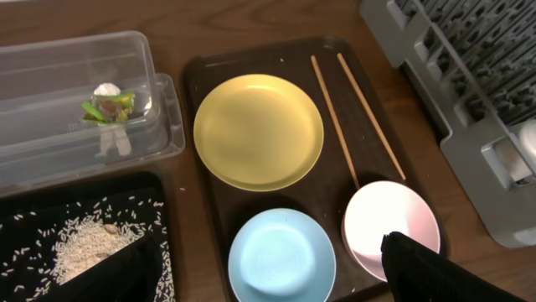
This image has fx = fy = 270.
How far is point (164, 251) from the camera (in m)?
0.328
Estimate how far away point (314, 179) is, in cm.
38.7
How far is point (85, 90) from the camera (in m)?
0.385
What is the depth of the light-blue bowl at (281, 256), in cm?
31.1
